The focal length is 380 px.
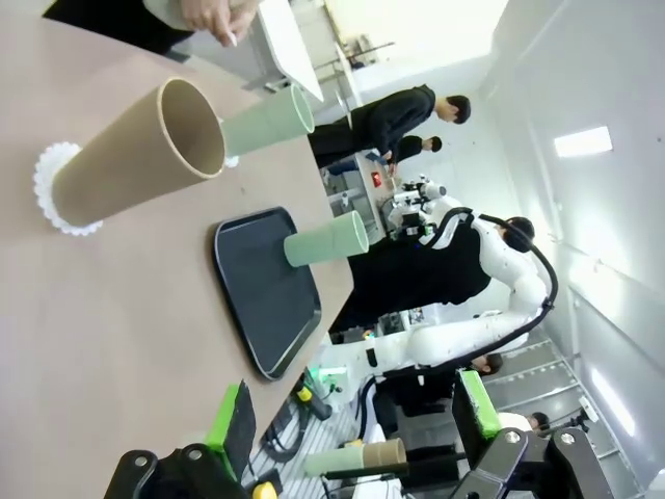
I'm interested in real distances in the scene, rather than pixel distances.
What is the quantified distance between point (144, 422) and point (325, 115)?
12.391 ft

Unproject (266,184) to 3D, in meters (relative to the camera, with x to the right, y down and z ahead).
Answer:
(-0.133, -0.150, 0.783)

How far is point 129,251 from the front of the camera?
37.3cm

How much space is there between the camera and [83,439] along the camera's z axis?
9.77 inches

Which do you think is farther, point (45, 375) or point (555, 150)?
point (555, 150)

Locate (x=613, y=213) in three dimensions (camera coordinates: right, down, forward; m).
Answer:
(2.422, -0.361, 2.587)

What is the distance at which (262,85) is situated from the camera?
145.6cm

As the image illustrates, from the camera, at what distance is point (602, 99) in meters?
2.260

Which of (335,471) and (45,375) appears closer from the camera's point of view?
(45,375)

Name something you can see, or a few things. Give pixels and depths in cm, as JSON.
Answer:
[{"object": "brown cup", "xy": [141, 156], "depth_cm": 24.2}, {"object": "tray", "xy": [265, 286], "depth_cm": 64.9}]

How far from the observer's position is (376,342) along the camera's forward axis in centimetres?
109.6

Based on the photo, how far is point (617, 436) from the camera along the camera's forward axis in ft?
8.739

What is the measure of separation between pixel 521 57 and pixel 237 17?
12.599 feet

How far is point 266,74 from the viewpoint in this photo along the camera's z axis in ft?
4.393

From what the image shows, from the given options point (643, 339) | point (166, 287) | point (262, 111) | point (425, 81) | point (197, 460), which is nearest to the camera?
point (197, 460)

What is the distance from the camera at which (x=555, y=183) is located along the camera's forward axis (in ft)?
11.541

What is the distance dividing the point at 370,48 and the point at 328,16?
0.646 m

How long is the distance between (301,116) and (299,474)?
803 millimetres
